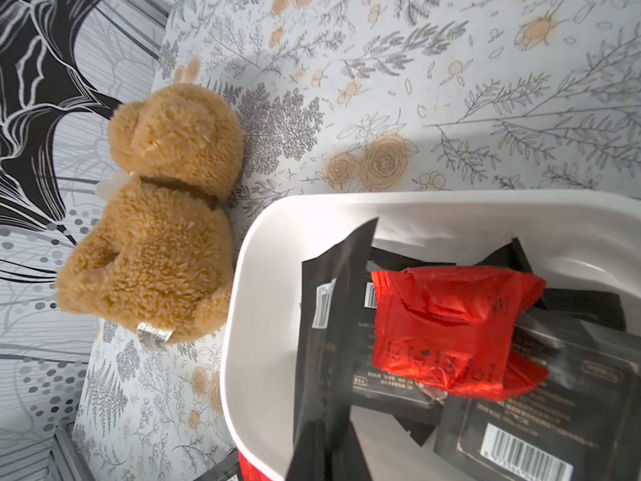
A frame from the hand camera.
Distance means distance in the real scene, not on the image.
The Euclidean distance from point (536, 156) to point (115, 201) measures 13.1 inches.
The distance between the lens and point (426, 417) is 7.1 inches.
From the look of it, point (483, 230) is 6.7 inches from the camera.
The depth of point (262, 477) is 9.3 inches.
Seen from the camera, point (536, 156) lies at a depth of 7.4 inches.
